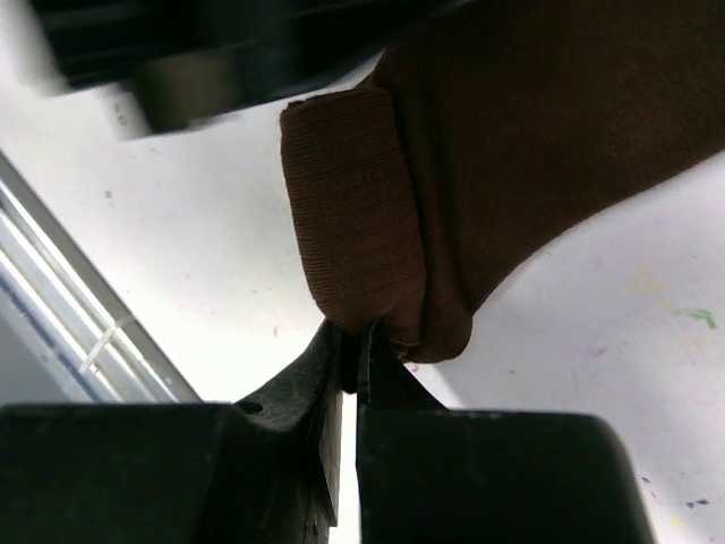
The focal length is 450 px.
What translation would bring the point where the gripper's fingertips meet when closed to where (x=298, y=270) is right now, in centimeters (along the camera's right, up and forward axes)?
(-2.4, 1.8, 3.1)

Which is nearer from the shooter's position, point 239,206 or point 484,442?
point 484,442

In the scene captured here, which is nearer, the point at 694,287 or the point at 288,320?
the point at 694,287

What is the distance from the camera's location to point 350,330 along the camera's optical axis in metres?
0.13

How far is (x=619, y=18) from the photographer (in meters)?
0.11

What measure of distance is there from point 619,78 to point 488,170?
0.04 meters

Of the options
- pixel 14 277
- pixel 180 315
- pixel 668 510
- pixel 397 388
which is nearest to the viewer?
pixel 397 388

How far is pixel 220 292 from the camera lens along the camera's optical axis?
0.667 ft

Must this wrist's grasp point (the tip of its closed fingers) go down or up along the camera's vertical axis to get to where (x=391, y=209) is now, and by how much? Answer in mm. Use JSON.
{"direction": "up", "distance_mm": 36}

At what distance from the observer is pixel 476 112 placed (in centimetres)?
13.0

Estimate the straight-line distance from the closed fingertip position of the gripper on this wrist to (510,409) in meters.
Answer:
0.07

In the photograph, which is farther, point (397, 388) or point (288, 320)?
point (288, 320)

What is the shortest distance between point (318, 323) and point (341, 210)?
71mm

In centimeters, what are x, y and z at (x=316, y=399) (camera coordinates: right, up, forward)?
(-1.0, -2.3, 8.0)

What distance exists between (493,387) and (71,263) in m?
0.23

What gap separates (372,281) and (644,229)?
0.08 meters

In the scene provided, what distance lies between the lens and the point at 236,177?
0.577 feet

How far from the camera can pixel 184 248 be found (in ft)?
0.67

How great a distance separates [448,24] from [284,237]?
9.5 cm

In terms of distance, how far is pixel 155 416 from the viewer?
0.03 metres

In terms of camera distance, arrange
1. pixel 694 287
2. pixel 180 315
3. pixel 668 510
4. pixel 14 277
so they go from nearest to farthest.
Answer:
pixel 694 287 < pixel 668 510 < pixel 180 315 < pixel 14 277

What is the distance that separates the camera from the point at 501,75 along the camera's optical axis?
124 mm

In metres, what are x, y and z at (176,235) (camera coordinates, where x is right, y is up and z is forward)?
(-0.089, 0.016, 0.202)

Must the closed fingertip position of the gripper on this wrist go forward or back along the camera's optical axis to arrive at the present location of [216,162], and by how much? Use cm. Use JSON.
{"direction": "forward", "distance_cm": 2.8}

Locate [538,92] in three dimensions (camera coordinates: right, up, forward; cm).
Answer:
(4.6, 4.9, 12.2)

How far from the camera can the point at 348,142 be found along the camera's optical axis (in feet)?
0.41
